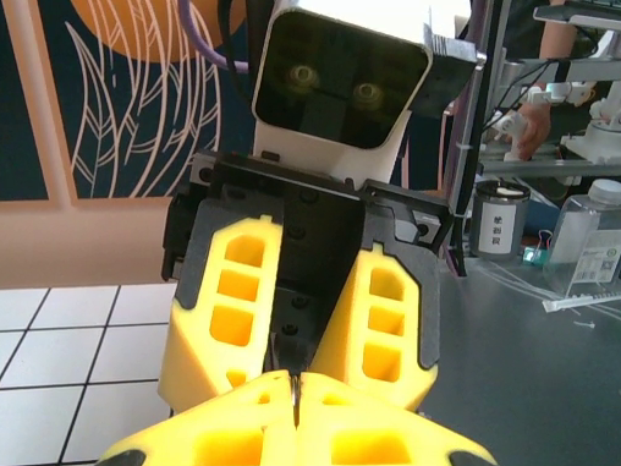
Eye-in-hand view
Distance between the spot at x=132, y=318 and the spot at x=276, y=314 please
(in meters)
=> 0.507 m
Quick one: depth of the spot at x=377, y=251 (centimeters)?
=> 15.1 cm
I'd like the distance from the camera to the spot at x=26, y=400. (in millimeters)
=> 505 mm
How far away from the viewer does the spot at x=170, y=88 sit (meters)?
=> 0.638 m
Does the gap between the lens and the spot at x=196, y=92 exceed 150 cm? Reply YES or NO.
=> NO
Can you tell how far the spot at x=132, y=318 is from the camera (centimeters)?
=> 63.3 cm
